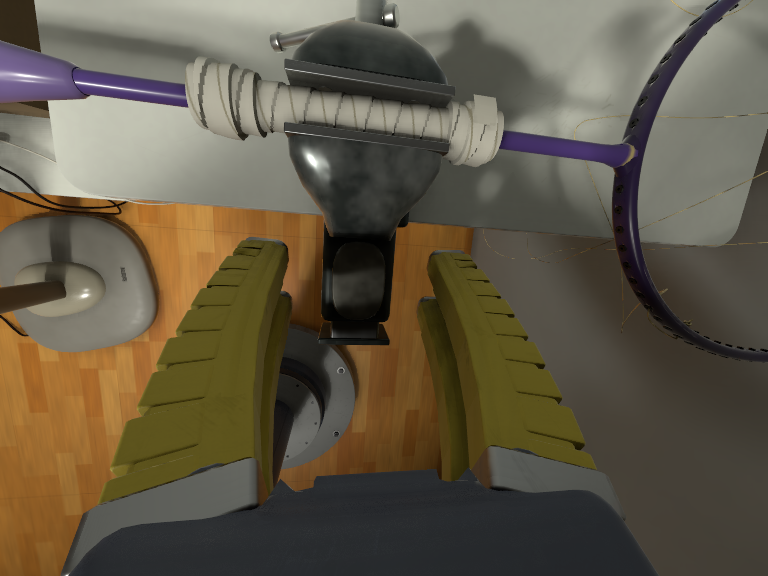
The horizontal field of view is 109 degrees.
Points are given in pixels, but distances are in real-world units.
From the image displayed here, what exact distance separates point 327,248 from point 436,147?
0.06 metres

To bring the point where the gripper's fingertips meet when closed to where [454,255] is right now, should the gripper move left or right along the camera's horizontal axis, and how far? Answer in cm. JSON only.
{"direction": "right", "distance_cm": 4.8}

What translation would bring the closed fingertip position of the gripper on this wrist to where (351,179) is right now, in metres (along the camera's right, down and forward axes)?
(0.001, -0.040, -0.042)

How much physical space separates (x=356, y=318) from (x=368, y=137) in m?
0.08

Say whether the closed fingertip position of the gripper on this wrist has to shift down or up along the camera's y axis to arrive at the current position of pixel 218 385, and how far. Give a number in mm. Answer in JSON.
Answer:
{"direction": "down", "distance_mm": 24}

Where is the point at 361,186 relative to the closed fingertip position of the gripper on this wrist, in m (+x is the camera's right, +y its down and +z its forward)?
(0.005, -0.038, -0.041)

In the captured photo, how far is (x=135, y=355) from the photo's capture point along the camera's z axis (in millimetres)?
893

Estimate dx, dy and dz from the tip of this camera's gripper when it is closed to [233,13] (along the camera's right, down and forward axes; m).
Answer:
(-0.092, -0.191, 0.047)

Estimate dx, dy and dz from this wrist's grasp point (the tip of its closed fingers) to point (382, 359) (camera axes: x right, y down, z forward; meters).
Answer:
(0.008, 0.265, 0.870)

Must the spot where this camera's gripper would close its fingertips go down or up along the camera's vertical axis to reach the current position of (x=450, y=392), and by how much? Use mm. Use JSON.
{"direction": "down", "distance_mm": 42}

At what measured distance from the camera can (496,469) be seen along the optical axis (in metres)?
0.06

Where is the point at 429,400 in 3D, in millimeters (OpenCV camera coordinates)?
(178, 440, 1077)

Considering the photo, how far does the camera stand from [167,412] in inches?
2.28

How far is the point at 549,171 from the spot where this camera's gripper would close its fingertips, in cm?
21.6

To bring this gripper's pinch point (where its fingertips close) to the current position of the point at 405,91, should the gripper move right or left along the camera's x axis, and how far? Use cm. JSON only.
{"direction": "right", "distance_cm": 2.1}

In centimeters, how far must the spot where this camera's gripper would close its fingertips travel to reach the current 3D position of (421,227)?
83.6

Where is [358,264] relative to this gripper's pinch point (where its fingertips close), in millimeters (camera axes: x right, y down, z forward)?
(2, -10, -19)

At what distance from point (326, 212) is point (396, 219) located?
0.098 feet

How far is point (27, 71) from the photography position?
0.09 meters

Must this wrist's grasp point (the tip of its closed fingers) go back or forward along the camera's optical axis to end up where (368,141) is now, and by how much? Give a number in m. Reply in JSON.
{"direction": "back", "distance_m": 0.047}
